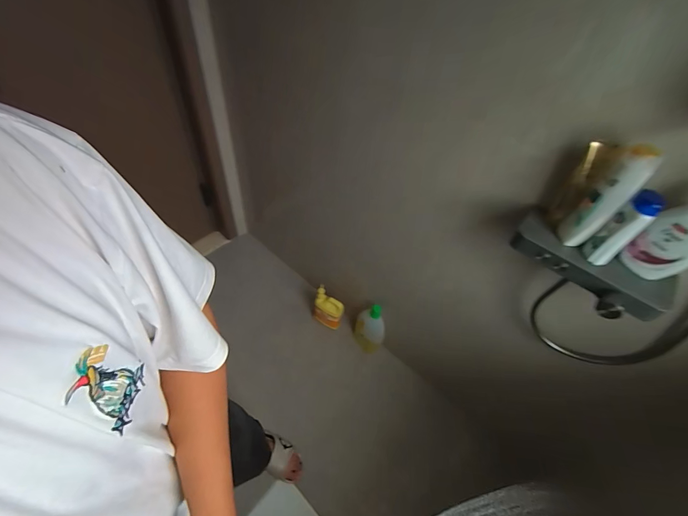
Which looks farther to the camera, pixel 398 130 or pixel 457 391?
pixel 457 391

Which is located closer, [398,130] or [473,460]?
[398,130]

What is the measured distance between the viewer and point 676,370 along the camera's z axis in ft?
3.386

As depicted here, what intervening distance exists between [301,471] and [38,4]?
6.680ft

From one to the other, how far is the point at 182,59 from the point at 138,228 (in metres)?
1.393

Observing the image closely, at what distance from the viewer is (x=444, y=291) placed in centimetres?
143.8

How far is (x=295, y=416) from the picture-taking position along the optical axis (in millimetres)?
1397

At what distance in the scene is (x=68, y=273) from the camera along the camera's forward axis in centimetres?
17.1

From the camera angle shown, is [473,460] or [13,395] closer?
[13,395]

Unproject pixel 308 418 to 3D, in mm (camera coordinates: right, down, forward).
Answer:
(-162, 723, 1403)

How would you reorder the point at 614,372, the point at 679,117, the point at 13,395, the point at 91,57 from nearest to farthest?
the point at 13,395
the point at 679,117
the point at 614,372
the point at 91,57

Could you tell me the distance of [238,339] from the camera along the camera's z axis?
157.1 cm

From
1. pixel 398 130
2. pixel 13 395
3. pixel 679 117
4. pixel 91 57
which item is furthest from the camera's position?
pixel 91 57

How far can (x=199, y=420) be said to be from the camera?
0.348 m

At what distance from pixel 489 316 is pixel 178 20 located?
1712 millimetres

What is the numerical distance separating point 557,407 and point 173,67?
2.088 metres

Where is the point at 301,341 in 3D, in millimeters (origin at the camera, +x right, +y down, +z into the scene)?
(-223, 438, 1630)

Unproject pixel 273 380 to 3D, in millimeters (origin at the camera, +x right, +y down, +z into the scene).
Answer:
(-337, 584, 1482)

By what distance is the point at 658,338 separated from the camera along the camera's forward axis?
729mm

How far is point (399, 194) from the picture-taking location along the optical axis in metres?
1.251

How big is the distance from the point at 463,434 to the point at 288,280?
115.5 cm

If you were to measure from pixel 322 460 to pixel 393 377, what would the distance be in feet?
1.574

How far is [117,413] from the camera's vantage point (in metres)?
0.208
